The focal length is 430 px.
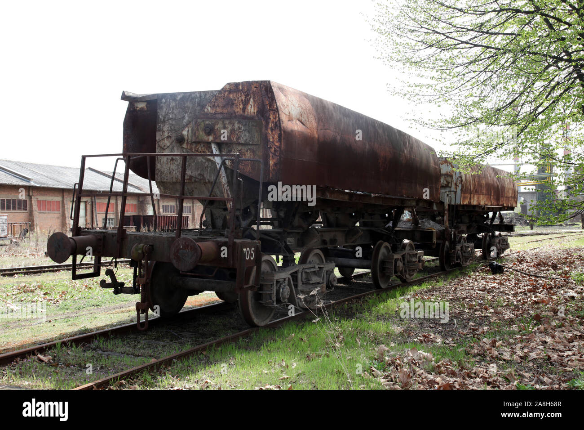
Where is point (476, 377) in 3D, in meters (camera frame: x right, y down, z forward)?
(1.90, 1.67, 4.40)

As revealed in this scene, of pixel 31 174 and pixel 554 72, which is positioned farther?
pixel 31 174

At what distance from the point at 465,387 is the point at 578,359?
68.5 inches

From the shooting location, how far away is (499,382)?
4.25 m

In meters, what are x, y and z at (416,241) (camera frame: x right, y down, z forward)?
(3.47, 0.73, 11.90)

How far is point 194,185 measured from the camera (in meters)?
6.95

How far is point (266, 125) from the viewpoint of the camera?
610 centimetres

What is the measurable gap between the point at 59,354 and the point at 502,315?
6606 mm

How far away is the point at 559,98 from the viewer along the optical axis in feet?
28.0

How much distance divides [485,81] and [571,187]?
298cm

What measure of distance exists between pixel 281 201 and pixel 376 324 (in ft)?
7.91

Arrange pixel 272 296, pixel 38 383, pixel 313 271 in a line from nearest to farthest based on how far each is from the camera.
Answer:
pixel 38 383, pixel 272 296, pixel 313 271

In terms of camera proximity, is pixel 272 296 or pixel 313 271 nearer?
pixel 272 296

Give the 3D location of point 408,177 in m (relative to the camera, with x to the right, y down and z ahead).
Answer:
(2.62, -0.83, 9.59)

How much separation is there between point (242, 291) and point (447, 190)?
29.7ft

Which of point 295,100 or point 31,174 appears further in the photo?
point 31,174

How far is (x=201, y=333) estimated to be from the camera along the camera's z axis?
630 cm

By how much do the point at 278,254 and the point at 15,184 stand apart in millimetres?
23845

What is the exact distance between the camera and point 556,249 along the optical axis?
727 inches

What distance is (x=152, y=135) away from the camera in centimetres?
730

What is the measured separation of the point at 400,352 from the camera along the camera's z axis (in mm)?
5125

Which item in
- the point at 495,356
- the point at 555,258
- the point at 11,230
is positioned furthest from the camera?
the point at 11,230

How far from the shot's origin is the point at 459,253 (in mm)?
13594
